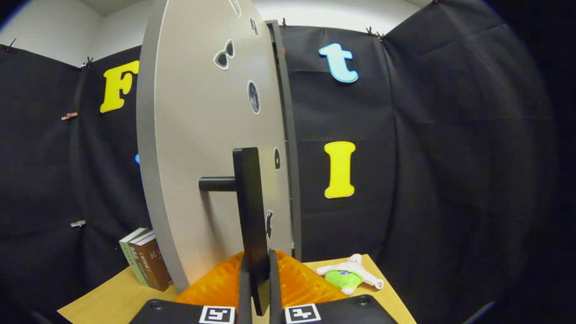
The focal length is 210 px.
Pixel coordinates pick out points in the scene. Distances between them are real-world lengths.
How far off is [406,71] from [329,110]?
0.523 metres

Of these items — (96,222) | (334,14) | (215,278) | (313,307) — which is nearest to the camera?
(313,307)

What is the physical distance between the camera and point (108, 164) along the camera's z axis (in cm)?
69.9

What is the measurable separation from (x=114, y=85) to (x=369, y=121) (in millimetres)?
1284

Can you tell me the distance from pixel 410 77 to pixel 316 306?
116.5 centimetres

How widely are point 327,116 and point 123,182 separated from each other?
1.003 m

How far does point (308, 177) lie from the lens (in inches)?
36.70

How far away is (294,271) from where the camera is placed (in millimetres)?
110

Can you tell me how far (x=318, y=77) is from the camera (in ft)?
2.972

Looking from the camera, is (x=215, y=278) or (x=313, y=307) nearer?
(x=313, y=307)

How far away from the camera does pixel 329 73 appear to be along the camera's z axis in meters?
0.913

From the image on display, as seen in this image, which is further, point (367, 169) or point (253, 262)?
point (367, 169)

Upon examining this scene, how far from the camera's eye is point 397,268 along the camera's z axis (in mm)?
946

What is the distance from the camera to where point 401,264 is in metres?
0.935

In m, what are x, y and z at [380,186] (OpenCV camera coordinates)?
(0.473, 0.138, 0.990)

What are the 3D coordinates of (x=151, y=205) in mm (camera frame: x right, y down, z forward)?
(-72, 27, 92)

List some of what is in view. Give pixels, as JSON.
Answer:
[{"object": "grey cabinet door", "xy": [191, 137]}, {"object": "small plush toy", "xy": [347, 275]}, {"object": "wooden table", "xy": [108, 309]}]

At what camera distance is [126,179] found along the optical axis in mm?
730
